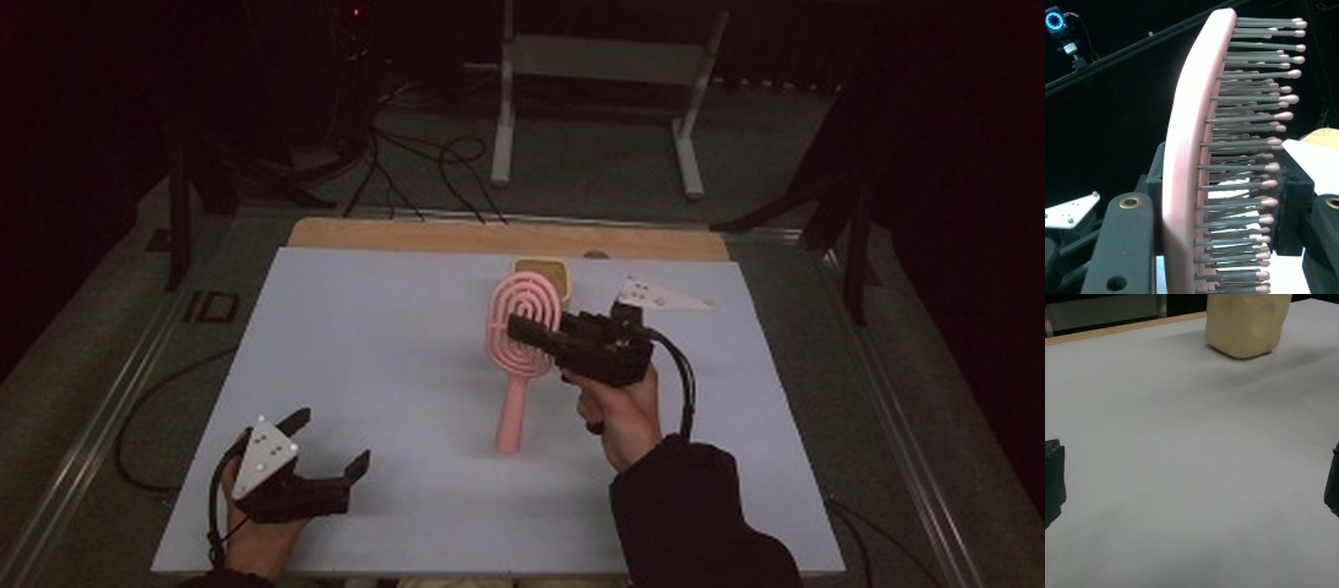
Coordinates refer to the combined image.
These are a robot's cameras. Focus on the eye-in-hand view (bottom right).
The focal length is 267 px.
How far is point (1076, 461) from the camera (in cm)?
20.3
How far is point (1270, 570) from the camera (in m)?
0.142
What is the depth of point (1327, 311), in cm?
52.8
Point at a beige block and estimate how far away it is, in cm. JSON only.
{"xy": [1246, 321], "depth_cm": 31.0}
